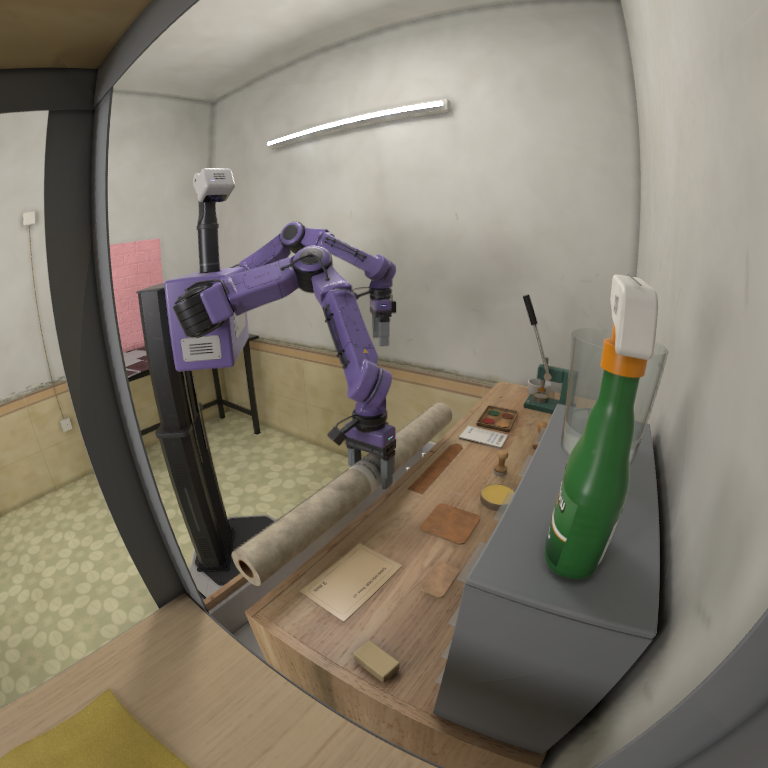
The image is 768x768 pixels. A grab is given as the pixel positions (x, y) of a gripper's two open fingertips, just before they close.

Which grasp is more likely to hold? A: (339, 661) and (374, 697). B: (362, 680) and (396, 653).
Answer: B

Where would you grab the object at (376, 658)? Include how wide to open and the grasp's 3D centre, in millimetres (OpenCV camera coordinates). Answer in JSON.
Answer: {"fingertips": [[362, 675], [390, 652]], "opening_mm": 57, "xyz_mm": [-11, 396, 449]}

